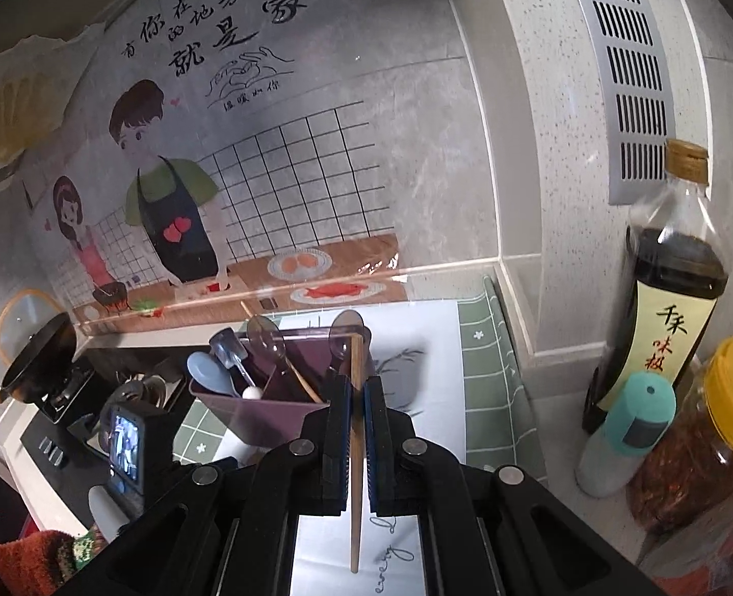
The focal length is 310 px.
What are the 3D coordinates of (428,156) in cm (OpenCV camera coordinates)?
(8.2, -18.5, 37.5)

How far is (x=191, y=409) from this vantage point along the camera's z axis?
1.308 ft

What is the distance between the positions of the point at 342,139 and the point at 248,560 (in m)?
0.43

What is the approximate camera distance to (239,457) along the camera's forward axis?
324 mm

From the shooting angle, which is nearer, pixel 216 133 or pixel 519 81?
pixel 519 81

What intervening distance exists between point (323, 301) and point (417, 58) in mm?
399

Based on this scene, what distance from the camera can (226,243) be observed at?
50.6cm

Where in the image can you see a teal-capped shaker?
(629,433)

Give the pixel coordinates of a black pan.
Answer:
(37, 361)

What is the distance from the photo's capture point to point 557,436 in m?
0.25

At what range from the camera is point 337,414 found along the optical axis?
9.0 centimetres

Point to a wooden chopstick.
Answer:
[356,519]

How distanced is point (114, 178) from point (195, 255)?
0.860 feet

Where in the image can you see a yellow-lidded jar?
[705,443]

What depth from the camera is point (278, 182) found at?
0.43 meters

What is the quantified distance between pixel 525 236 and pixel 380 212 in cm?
22.0

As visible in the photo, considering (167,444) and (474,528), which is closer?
(474,528)

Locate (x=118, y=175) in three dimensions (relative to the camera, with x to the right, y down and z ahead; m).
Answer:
(-0.494, -0.250, 0.447)

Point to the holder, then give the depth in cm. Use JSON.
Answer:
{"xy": [257, 415], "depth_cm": 27.5}

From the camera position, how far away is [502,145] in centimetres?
29.0

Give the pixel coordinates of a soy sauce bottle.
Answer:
(664, 285)

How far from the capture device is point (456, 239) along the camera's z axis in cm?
43.6

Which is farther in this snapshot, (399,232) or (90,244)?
(90,244)
